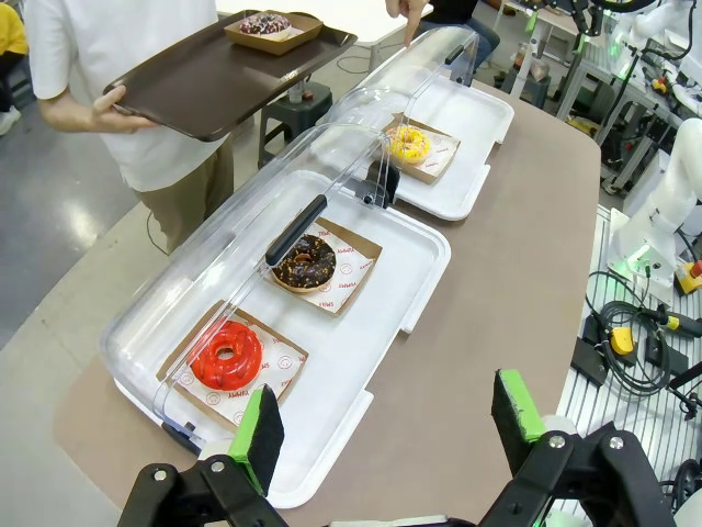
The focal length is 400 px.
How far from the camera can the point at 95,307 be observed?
4.545ft

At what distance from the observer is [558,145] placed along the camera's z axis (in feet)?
2.754

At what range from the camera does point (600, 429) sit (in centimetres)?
61.6

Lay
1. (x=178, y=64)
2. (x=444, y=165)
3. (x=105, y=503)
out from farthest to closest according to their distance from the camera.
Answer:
(x=105, y=503), (x=444, y=165), (x=178, y=64)

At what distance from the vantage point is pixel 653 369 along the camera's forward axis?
69.3 centimetres

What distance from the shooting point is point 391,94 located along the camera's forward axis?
549 millimetres

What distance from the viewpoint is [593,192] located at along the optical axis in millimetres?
761

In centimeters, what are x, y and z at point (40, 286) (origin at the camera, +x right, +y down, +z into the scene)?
(-139.3, 7.4, 139.5)

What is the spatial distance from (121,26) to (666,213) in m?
1.152

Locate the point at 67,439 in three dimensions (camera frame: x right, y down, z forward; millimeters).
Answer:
(-379, 227, 400)

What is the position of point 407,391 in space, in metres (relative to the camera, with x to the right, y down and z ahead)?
(0.074, 0.158, 0.497)

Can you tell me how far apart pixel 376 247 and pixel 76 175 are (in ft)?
6.548

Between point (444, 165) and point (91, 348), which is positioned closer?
point (444, 165)

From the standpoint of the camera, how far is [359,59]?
2.465 meters

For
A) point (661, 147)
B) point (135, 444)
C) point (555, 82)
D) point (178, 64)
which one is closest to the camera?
point (135, 444)

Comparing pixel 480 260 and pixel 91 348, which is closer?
pixel 480 260

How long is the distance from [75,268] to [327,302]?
1506 millimetres

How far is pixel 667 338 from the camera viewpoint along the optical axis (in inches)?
28.92

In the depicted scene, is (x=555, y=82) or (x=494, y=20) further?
(x=494, y=20)

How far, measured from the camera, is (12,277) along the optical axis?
1.393 m

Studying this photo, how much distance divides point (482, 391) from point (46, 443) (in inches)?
59.25

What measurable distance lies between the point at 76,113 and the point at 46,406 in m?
1.227

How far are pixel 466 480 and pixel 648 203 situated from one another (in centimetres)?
77.1
